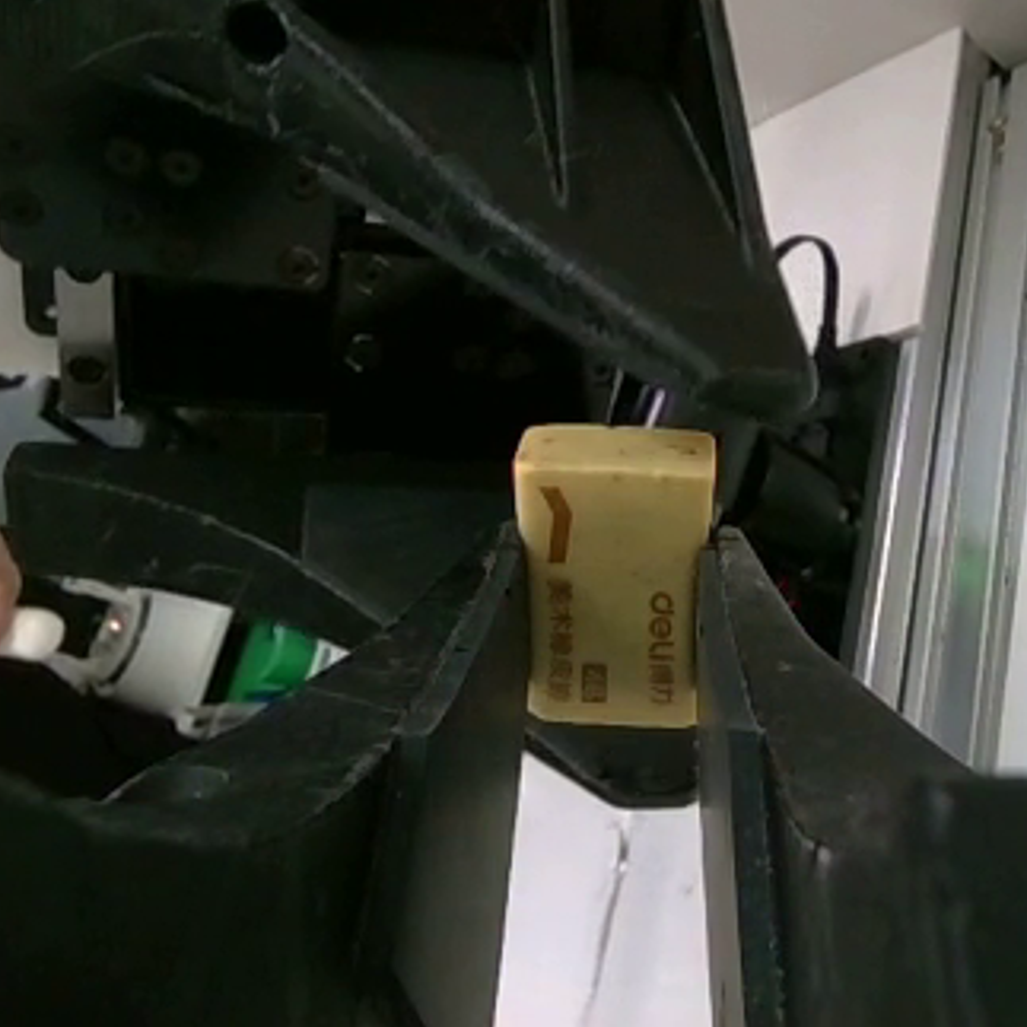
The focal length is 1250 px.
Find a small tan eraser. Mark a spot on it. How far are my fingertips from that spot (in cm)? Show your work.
Where the fingertips would meet: pixel (614, 549), depth ≈ 14.9 cm
Small tan eraser: pixel (612, 500), depth ≈ 13.5 cm
Ahead = object depth − fingertip depth = 13.5 − 14.9 = -1.4 cm
Right of the fingertips ≈ 0.0 cm
Down from the fingertips ≈ -0.7 cm
Straight-line distance = √(ahead² + right² + down²) = √((-1.4)² + 0.0² + (-0.7)²) = 1.6 cm
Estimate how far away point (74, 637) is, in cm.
104.1
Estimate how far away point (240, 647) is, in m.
1.09
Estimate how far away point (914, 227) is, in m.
0.65
